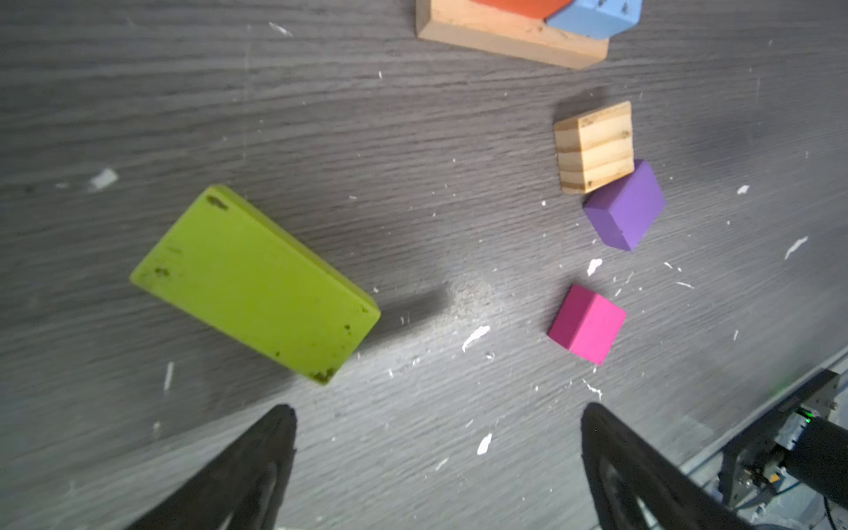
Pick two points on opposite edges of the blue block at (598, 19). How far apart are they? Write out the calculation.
Actual size ~ 3.1 cm
Edge pixels: (547, 19), (638, 19)
Size in pixels = 638 - 547 = 91 px
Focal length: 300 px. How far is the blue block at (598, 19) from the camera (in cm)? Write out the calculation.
Distance = focal length * actual size / size in pixels = 300 * 3.1 / 91 = 10.2 cm
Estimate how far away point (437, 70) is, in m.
0.106
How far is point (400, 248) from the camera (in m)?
0.115
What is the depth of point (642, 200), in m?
0.140
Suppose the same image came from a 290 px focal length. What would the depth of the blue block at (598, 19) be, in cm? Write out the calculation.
Distance = focal length * actual size / size in pixels = 290 * 3.1 / 91 = 9.9 cm
